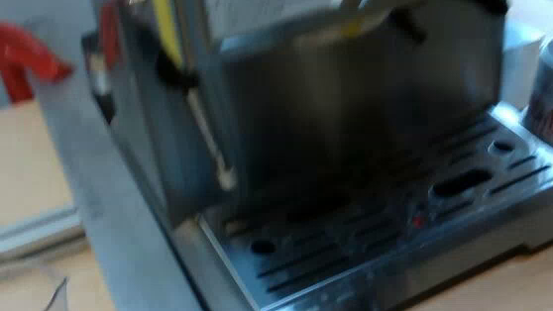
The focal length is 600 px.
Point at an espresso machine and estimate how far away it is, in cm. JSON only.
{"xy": [331, 163], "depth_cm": 49.4}
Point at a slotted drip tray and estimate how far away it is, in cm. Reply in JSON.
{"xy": [398, 203], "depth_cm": 45.6}
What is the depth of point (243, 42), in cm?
27.0
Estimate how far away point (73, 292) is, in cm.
48.3
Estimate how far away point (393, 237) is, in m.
0.431
